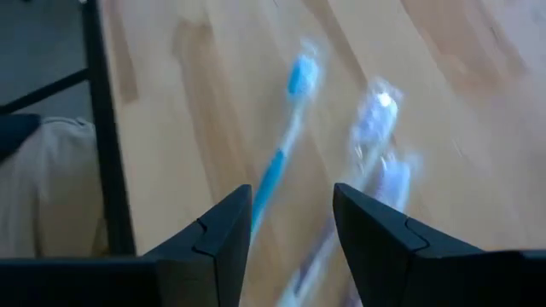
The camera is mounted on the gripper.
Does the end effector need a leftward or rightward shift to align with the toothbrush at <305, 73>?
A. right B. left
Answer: A. right
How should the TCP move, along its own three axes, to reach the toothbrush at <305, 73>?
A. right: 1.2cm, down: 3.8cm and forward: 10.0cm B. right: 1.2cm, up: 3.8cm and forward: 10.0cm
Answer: B. right: 1.2cm, up: 3.8cm and forward: 10.0cm
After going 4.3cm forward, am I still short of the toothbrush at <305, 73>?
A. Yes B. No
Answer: A. Yes
